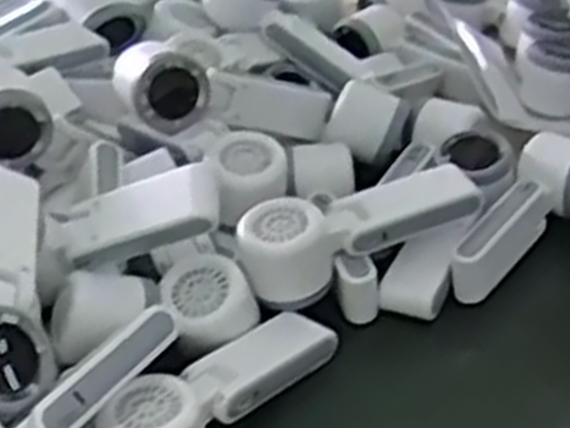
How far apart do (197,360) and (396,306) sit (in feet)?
0.479

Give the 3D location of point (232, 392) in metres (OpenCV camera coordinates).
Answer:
(-0.030, 0.103, 0.621)

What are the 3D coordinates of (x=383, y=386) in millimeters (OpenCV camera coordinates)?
(65, 114, 700)

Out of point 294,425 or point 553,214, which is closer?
point 294,425

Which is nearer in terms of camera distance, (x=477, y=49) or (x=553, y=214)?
(x=553, y=214)

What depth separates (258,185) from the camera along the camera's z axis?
0.731 m

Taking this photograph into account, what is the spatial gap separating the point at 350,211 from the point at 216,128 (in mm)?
140

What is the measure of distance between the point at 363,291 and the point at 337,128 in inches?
6.48

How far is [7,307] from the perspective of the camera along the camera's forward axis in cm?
58.3

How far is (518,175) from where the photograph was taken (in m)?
0.774

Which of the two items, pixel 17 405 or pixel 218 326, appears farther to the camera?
pixel 218 326

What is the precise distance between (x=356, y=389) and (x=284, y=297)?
76 mm

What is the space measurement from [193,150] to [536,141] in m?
0.251

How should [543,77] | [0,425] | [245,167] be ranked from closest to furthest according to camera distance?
[0,425]
[245,167]
[543,77]

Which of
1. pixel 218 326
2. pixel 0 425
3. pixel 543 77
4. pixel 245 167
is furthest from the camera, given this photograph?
pixel 543 77

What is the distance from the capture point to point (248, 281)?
69.0 centimetres

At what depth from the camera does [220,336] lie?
662mm

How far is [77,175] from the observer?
2.548ft

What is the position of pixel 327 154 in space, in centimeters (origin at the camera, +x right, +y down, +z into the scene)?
(3.2, -4.4, 78.5)

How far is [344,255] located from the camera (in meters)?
0.694

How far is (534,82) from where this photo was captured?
34.95 inches

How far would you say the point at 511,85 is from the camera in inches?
35.60

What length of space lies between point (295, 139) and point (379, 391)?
0.230 metres
